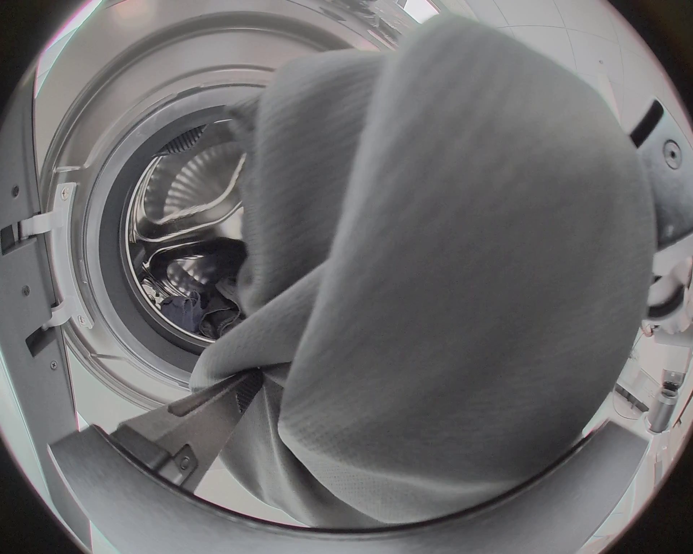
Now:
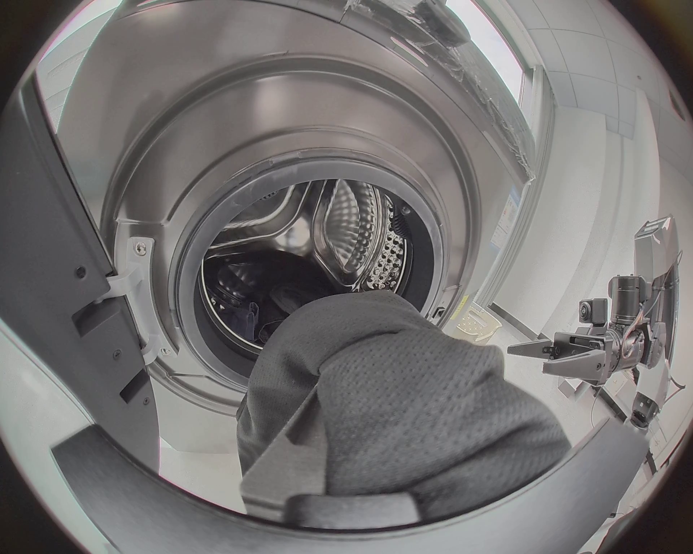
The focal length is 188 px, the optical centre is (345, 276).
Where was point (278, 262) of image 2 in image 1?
[230, 252]
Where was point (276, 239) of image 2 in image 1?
[228, 226]
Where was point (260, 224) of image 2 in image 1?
[210, 209]
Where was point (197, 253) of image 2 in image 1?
[103, 189]
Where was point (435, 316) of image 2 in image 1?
hidden
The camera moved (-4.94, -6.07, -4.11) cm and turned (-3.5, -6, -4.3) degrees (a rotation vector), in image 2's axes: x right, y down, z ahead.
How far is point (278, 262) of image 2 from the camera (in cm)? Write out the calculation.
Match in image 1: (230, 252)
Lens distortion: too large to triangulate
Estimated depth ~ 43.9 cm
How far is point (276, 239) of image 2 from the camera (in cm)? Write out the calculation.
Match in image 1: (228, 226)
Lens distortion: too large to triangulate
Estimated depth ~ 40.9 cm
